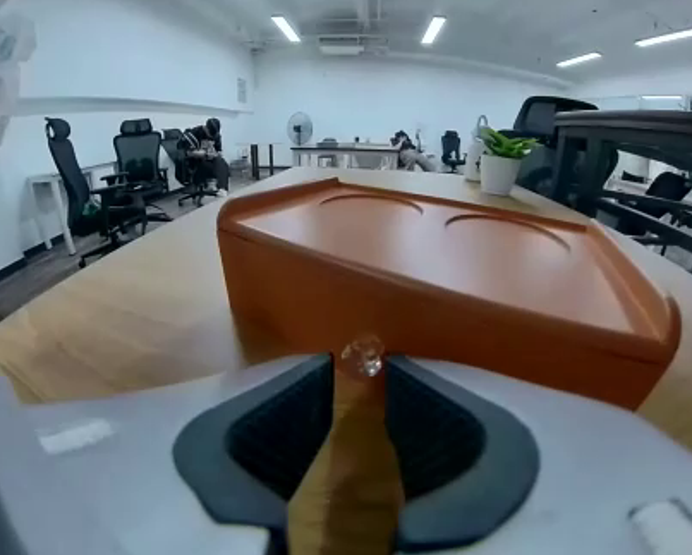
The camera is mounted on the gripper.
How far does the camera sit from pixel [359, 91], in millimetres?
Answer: Somewhere near 4818 mm.
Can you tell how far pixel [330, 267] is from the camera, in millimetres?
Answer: I'd estimate 122 mm.
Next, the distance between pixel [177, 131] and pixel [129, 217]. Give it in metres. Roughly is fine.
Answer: I'd say 2.22 m.
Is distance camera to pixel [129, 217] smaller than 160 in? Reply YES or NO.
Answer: YES
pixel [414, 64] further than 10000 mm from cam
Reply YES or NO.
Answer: NO
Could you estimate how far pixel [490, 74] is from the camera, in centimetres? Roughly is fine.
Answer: The depth is 428 cm.
